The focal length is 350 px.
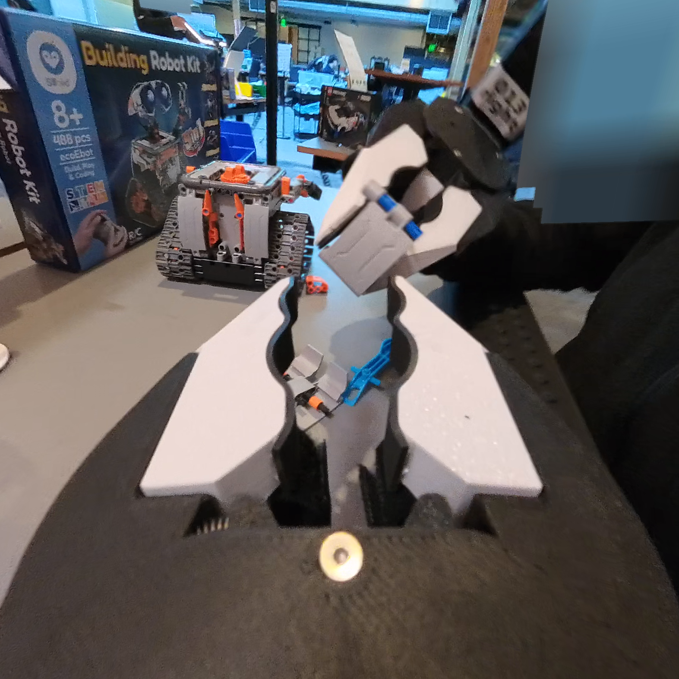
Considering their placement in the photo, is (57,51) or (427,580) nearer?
(427,580)

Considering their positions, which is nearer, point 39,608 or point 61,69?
point 39,608

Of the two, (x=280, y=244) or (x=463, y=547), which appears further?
(x=280, y=244)

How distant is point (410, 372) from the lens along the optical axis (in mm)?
87

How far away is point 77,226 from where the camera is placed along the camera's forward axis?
0.358 m

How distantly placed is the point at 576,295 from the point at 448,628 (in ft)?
8.226

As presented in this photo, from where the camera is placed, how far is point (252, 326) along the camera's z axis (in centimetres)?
10.3

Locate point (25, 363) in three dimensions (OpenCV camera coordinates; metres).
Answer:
(-0.242, 0.016, 0.274)

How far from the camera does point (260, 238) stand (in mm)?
341

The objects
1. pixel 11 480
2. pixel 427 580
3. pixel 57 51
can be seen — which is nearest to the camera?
pixel 427 580

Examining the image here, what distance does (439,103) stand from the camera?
0.211 metres

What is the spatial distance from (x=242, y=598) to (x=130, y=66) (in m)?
0.497

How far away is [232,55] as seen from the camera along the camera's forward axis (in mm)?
2789

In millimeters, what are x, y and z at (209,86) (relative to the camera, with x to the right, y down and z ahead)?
(-192, -380, 491)

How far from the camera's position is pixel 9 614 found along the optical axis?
51mm

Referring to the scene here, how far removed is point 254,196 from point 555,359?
32.1 centimetres

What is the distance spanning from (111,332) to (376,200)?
0.927 ft

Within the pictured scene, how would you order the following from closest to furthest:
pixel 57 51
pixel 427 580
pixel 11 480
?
pixel 427 580, pixel 11 480, pixel 57 51

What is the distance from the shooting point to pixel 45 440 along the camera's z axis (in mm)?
227

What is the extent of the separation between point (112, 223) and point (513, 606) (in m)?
0.485

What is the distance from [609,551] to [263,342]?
0.267 feet

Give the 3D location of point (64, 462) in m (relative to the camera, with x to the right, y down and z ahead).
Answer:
(-0.165, 0.072, 0.218)

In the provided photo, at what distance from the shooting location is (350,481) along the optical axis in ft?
0.747
